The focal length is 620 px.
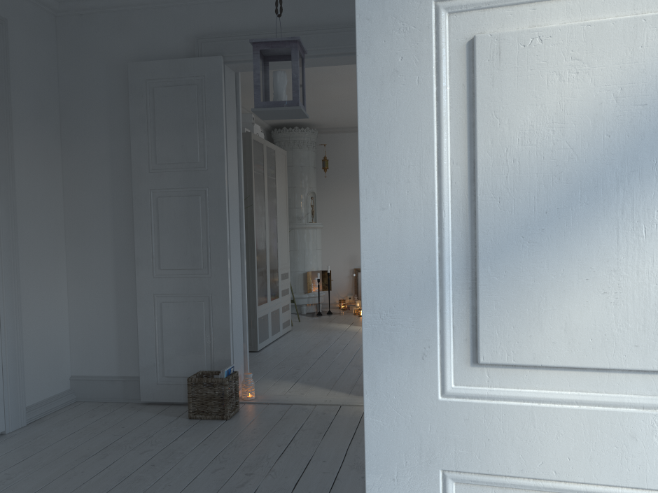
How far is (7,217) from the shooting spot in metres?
3.79

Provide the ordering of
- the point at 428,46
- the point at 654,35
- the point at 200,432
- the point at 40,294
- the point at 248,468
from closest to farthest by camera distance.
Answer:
1. the point at 654,35
2. the point at 428,46
3. the point at 248,468
4. the point at 200,432
5. the point at 40,294

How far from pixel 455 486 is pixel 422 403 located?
138mm

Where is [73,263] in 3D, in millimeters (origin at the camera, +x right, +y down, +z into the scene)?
(-1819, 121, 4453)

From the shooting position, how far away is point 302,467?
304cm

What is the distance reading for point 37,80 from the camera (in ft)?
13.8

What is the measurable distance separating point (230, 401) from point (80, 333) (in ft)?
4.29

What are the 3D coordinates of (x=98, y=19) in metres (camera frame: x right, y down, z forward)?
(-1.60, -1.58, 4.38)

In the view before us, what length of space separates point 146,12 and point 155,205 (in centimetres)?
133

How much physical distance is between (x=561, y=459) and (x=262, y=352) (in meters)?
5.42

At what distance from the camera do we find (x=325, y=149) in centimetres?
979

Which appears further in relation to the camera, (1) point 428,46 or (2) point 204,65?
(2) point 204,65

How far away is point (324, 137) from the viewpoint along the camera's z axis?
9790 mm

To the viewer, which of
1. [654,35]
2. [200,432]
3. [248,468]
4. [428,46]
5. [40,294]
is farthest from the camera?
[40,294]

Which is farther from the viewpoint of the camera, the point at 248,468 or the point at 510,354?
the point at 248,468

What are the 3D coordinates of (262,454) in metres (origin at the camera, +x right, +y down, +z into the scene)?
(-0.35, 1.09, 3.22)

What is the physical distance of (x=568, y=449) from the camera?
0.89 meters

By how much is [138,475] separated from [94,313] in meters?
1.75

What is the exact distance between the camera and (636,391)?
87 centimetres

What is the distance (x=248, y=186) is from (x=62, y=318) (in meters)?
2.33

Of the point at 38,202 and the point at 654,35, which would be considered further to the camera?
the point at 38,202

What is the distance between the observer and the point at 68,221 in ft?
14.6

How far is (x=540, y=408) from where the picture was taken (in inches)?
35.5
